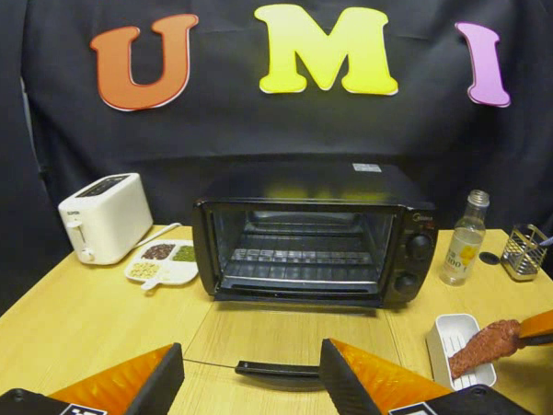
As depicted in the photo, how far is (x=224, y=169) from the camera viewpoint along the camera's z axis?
2.296ft

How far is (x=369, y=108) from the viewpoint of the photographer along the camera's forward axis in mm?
645

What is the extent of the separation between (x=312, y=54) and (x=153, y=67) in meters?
0.382

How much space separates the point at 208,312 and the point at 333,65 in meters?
0.647

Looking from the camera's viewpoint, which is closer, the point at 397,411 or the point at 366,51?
the point at 397,411

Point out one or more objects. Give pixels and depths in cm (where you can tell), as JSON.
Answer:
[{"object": "wire holder", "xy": [524, 251]}, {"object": "black electric oven", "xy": [313, 251], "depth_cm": 50.8}, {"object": "handle", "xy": [271, 369], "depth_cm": 29.2}, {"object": "white toaster", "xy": [104, 216], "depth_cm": 48.4}, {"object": "clear bottle", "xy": [465, 239]}, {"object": "food", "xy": [482, 345], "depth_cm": 25.7}]

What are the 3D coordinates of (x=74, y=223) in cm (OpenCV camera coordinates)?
(-37.5, 2.8, 45.6)

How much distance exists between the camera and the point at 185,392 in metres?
0.278

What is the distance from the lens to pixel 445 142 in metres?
0.659

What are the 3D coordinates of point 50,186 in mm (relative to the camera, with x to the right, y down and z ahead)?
(-643, -81, 657)

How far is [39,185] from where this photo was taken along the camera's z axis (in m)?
0.616

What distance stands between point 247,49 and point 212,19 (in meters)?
0.132

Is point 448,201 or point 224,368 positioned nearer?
point 224,368

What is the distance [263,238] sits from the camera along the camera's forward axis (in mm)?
547

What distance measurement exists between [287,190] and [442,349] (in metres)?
0.316

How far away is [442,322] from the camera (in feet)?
1.104

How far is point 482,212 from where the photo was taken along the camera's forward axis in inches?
15.44

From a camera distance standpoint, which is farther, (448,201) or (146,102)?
(448,201)
